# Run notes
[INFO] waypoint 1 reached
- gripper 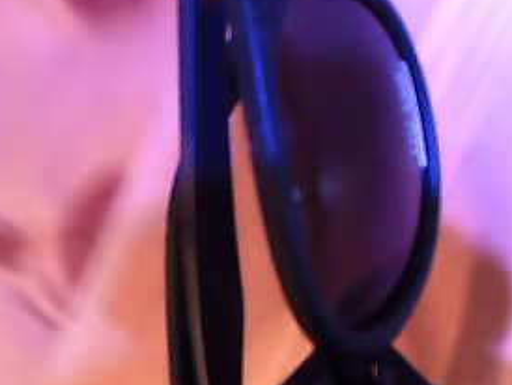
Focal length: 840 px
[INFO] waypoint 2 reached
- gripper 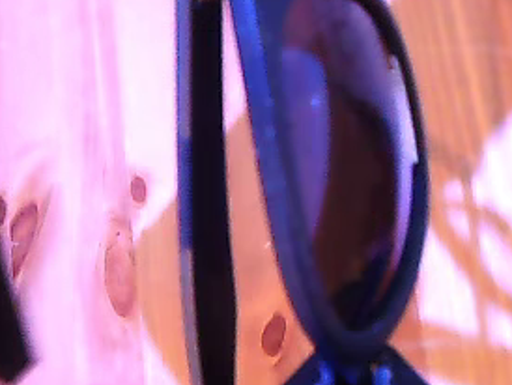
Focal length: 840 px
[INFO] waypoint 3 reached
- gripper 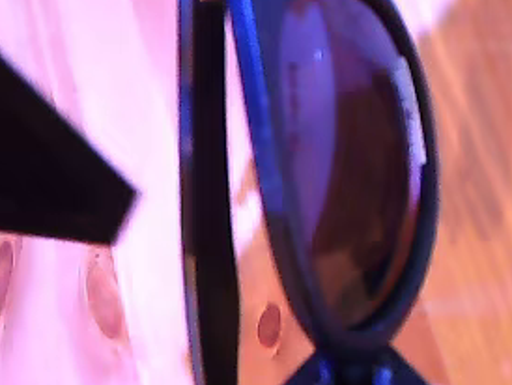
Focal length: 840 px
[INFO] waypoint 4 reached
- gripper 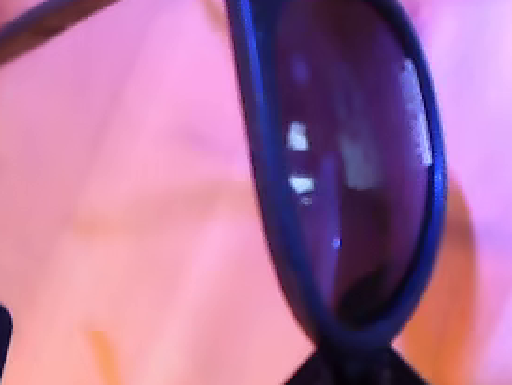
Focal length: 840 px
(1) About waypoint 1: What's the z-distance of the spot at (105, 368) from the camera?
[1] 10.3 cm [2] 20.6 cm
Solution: [2] 20.6 cm
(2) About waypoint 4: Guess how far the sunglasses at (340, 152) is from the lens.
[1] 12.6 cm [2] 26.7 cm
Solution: [1] 12.6 cm
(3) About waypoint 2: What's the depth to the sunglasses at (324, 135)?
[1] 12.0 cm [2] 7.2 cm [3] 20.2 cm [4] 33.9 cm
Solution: [1] 12.0 cm
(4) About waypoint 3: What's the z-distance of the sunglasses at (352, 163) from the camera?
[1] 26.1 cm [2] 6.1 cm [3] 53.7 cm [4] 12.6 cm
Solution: [4] 12.6 cm
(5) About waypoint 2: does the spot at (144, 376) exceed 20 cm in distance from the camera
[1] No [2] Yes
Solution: [2] Yes
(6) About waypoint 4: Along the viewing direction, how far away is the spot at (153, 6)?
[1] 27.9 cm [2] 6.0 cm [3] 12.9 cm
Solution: [1] 27.9 cm
